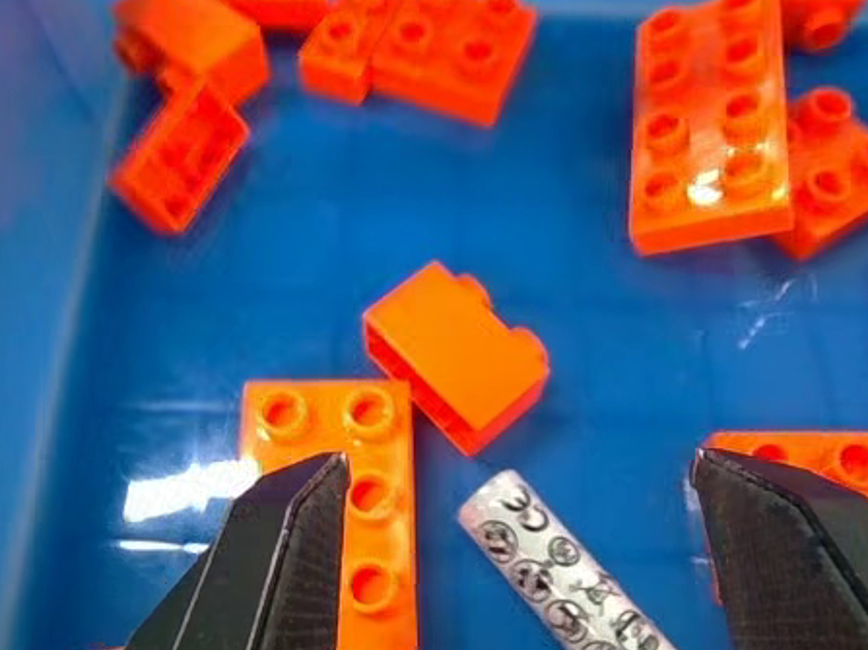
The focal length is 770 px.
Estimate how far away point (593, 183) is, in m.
0.18
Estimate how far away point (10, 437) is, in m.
0.14
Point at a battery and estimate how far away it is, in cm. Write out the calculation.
Position in the image: (577, 598)
Opposite edges: (548, 627), (609, 575)
Size in the image = √((609 - 548)² + (627 - 575)²) = 80 px
Actual size ≈ 1.4 cm
Depth = focal length × actual size / size in the image = 770 × 1.4 / 80 = 13.5 cm
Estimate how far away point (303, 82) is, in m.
0.18
